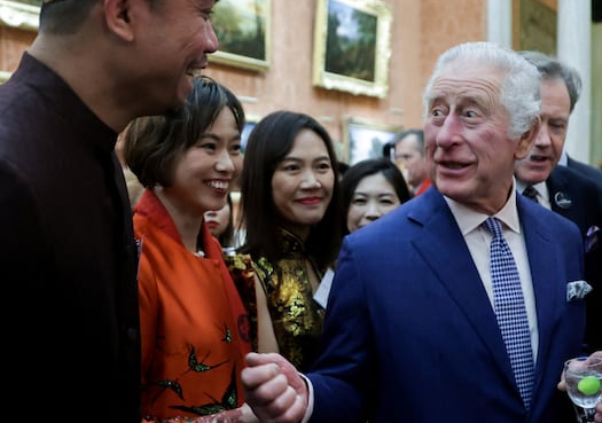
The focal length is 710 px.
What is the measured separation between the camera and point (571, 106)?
3285mm

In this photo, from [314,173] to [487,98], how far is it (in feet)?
3.26

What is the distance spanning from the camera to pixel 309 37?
9.62 metres

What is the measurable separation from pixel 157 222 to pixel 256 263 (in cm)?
68

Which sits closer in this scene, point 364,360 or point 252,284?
point 364,360

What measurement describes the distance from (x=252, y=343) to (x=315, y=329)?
49 centimetres

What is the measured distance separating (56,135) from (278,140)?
1866mm

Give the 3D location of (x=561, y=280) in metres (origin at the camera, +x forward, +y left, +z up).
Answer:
(2.09, -0.73, -0.19)

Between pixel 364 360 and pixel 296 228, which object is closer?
pixel 364 360

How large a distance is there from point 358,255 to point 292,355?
766 millimetres

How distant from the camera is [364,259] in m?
1.98

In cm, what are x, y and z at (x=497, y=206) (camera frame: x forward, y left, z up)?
(213, -57, 1)

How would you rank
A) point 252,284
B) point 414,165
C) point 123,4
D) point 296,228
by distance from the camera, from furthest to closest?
point 414,165 > point 296,228 > point 252,284 > point 123,4

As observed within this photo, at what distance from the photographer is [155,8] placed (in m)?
1.21

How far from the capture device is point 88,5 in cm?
116

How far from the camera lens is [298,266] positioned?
284 centimetres

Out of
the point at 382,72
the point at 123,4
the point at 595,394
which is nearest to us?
the point at 123,4

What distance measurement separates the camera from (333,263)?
10.0 feet

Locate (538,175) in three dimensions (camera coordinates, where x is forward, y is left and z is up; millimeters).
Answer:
(3187, -1029, 158)

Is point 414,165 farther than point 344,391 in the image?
Yes

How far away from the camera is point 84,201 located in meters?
1.12

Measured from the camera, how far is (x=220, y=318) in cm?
206

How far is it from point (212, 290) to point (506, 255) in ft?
2.78
